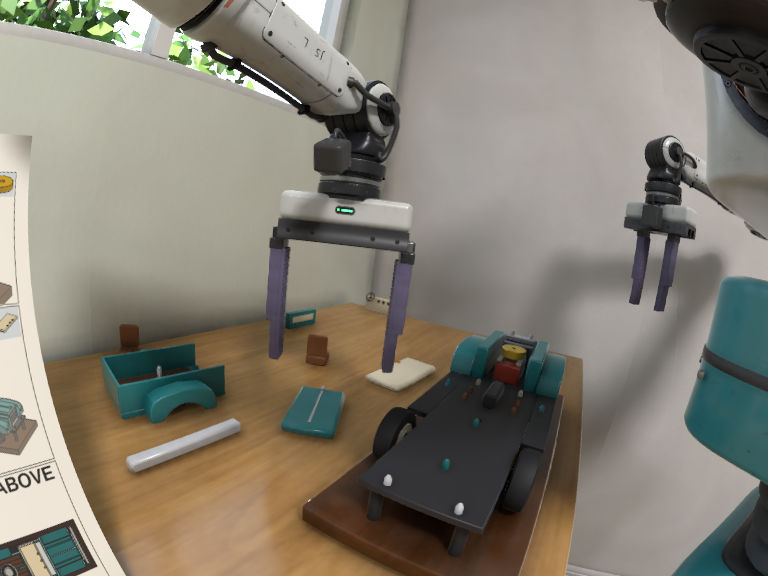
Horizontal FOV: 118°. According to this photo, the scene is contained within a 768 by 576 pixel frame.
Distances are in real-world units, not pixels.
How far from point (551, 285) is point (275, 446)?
785 millimetres

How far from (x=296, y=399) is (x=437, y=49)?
3.446ft

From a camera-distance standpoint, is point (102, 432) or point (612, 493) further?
point (612, 493)

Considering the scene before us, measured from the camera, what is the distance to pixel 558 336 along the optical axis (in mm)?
887

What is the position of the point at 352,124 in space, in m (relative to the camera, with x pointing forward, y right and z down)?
(0.336, -0.030, -0.157)

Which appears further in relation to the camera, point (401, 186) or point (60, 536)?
point (401, 186)

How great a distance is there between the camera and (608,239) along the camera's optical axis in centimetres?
80.4

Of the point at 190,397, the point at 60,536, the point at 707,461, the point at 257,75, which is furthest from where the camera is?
the point at 707,461

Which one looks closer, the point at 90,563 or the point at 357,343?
the point at 90,563

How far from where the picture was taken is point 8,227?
139 millimetres

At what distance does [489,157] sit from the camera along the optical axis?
3.069 feet

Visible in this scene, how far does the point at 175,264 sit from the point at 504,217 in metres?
0.78

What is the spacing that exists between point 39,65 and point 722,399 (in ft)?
2.53

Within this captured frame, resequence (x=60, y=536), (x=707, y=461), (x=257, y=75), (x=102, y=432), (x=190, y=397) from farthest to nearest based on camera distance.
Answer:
(x=707, y=461) → (x=190, y=397) → (x=102, y=432) → (x=257, y=75) → (x=60, y=536)

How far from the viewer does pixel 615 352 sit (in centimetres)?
81.3

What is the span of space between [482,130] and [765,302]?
2.986ft

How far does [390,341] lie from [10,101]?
1.893 ft

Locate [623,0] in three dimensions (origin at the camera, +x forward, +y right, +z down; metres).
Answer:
(0.672, 0.671, -0.805)

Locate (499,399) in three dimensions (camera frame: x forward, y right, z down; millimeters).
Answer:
(363, 120, 115)

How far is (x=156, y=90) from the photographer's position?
451mm

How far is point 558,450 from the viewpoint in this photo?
0.37m

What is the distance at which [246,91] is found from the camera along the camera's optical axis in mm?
645

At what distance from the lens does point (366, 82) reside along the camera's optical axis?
12.82 inches
